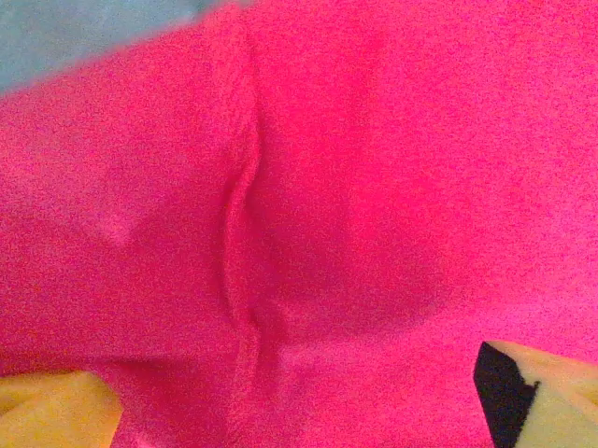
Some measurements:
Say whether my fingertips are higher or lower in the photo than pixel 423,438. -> The fingertips are higher in the photo.
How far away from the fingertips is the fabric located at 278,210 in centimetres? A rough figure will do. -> 4 centimeters from the fingertips.
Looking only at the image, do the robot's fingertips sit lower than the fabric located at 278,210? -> Yes.
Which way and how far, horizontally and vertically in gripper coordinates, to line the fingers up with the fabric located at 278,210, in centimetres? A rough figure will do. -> It's 1 centimeter to the left and 3 centimeters up in the gripper's frame.
